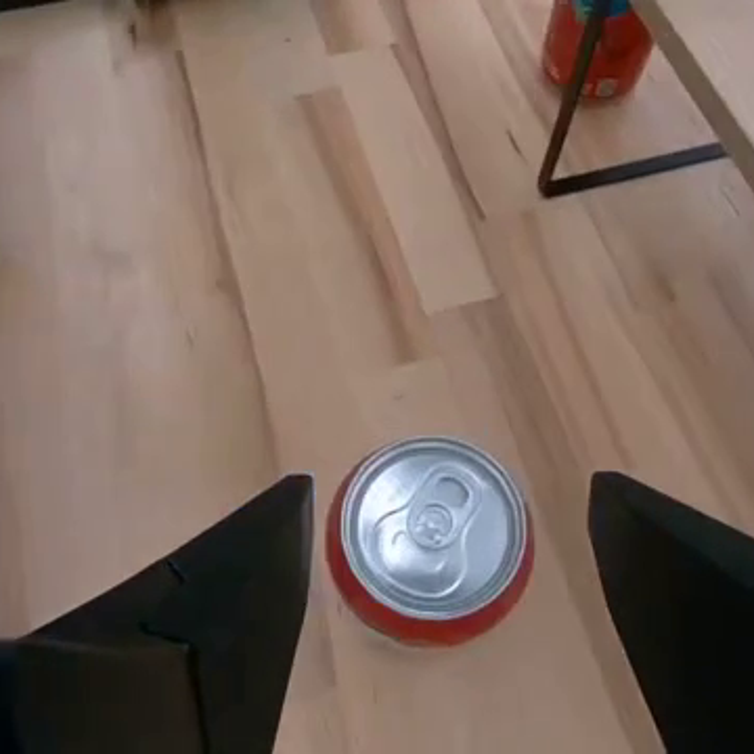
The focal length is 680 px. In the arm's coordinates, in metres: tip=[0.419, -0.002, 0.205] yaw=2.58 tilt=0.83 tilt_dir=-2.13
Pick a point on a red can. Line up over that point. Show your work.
Red can: at (621, 55)
Spot straight below the gripper: (431, 595)
Gap right in the picture ≈ 0.122 m
Gap up in the picture ≈ 0.324 m
Picture right, in the arm's axes = (cos(yaw), sin(yaw)) = (cos(2.58), sin(2.58)) = (-0.846, 0.533)
Picture up, in the arm's axes = (-sin(yaw), cos(yaw)) = (-0.533, -0.846)
Move = gap right × picture right + gap up × picture up = 0.122 × (-0.846, 0.533) + 0.324 × (-0.533, -0.846) = (-0.276, -0.209) m
New position = tip + move = (0.419, -0.002) + (-0.276, -0.209) = (0.143, -0.211) m
Distance to move = √((-0.276)² + (-0.209)²) = 0.346 m
Lined up already (within 0.02 m)? 0.346 ≥ 0.02, so no
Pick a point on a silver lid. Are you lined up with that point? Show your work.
Silver lid: at (434, 505)
Spot straight below the gripper: (431, 595)
Gap right in the picture ≈ 0.001 m
Gap up in the picture ≈ 0.025 m
Picture right, in the arm's axes = (cos(yaw), sin(yaw)) = (cos(2.58), sin(2.58)) = (-0.846, 0.533)
Picture up, in the arm's axes = (-sin(yaw), cos(yaw)) = (-0.533, -0.846)
Move = gap right × picture right + gap up × picture up = 0.001 × (-0.846, 0.533) + 0.025 × (-0.533, -0.846) = (-0.014, -0.021) m
New position = tip + move = (0.419, -0.002) + (-0.014, -0.021) = (0.405, -0.023) m
Distance to move = √((-0.014)² + (-0.021)²) = 0.025 m
Lined up (within 0.02 m)? 0.025 ≥ 0.02, so no
